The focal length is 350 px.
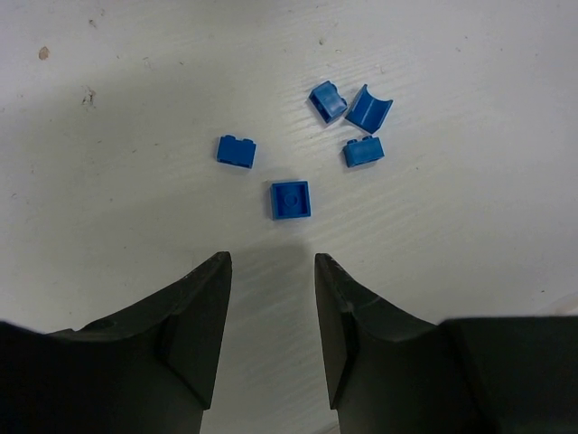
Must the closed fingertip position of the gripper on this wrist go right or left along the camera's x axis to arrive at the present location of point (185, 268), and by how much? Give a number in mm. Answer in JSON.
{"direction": "left", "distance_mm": 40}

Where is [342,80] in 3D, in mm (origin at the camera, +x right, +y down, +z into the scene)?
(25, -69, 172)

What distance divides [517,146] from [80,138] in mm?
212

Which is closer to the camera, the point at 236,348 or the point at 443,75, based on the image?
the point at 236,348

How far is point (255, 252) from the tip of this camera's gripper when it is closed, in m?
0.01

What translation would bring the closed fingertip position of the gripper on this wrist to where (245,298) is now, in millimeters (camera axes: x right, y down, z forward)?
(-15, 18, 7)

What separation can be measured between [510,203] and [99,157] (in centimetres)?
19.9

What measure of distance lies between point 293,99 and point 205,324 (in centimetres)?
11.1

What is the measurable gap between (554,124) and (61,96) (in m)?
0.24

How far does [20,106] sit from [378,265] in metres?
0.17

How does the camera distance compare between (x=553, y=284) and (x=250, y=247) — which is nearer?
(x=250, y=247)

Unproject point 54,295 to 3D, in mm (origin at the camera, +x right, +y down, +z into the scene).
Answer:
(-98, 30, 144)

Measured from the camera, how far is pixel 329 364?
10.8 centimetres

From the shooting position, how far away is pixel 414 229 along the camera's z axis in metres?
0.17

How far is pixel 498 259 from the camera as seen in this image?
17.7cm

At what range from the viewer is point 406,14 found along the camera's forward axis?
180mm

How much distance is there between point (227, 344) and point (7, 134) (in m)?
0.13

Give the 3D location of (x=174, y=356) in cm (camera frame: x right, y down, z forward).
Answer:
(-2.5, 2.9, 7.7)

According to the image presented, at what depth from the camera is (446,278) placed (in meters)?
0.17

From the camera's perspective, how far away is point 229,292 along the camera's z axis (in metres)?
0.15

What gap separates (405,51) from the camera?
7.02 inches

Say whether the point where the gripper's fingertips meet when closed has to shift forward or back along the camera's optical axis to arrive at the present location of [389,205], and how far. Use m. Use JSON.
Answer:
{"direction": "forward", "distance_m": 0.021}

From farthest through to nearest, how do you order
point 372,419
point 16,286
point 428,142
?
point 428,142 → point 16,286 → point 372,419

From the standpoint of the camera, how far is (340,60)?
0.17m

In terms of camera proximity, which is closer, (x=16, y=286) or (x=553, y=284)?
(x=16, y=286)

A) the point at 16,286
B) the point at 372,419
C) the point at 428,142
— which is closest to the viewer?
the point at 372,419

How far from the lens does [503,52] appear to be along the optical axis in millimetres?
187
